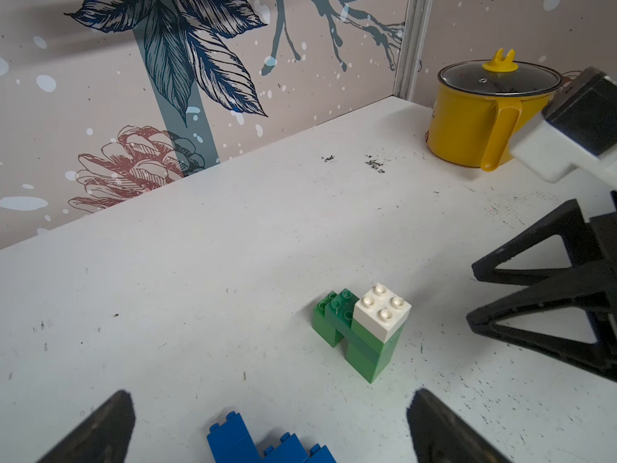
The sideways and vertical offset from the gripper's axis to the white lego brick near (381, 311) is 8.8 centimeters to the right and 5.8 centimeters down.
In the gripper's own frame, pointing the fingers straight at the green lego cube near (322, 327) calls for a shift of 5.8 centimeters to the right and 12.7 centimeters down.
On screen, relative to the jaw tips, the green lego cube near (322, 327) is higher.
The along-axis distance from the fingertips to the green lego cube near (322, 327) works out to 17.1 centimeters.
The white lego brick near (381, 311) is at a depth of 22.1 centimeters.
